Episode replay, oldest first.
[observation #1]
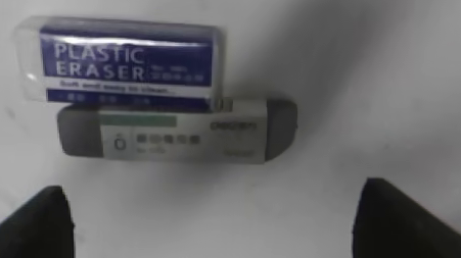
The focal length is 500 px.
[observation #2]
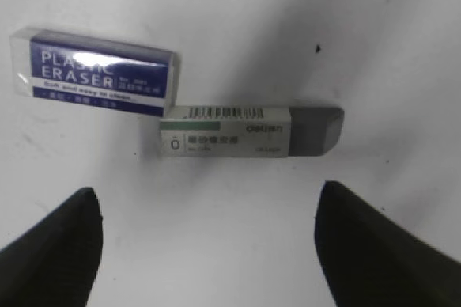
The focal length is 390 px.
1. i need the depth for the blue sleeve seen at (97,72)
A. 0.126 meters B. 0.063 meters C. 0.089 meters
A
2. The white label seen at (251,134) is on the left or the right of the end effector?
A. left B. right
B
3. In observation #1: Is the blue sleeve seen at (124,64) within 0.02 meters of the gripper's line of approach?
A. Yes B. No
B
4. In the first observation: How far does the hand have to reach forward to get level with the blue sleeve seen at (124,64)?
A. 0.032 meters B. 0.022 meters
B
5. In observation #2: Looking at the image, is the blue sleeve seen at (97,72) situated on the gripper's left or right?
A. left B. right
A
